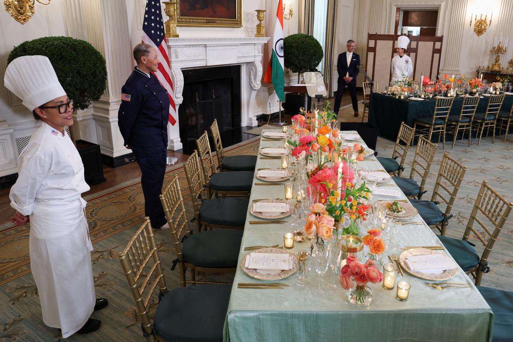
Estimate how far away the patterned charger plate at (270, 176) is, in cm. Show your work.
Endpoints: (255, 175), (288, 175)
Real size ~ 26.3 cm
Apparent size = 288 - 255 = 33 px
Focal length ~ 390 px
Depth = focal length * real size / apparent size = 390 * 26.3 / 33 = 310.8 cm
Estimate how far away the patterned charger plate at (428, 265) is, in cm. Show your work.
Endpoints: (399, 260), (458, 266)
Real size ~ 28.5 cm
Apparent size = sqrt((458 - 399)**2 + (266 - 260)**2) = 59 px
Depth = focal length * real size / apparent size = 390 * 28.5 / 59 = 188.4 cm
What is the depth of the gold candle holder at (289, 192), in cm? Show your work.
Endpoints: (289, 182), (289, 199)
Real size ~ 11.7 cm
Apparent size = 199 - 182 = 17 px
Depth = focal length * real size / apparent size = 390 * 11.7 / 17 = 268.4 cm
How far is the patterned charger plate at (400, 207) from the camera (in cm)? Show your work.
Endpoints: (379, 207), (416, 209)
Real size ~ 23.5 cm
Apparent size = sqrt((416 - 379)**2 + (209 - 207)**2) = 37 px
Depth = focal length * real size / apparent size = 390 * 23.5 / 37 = 247.7 cm
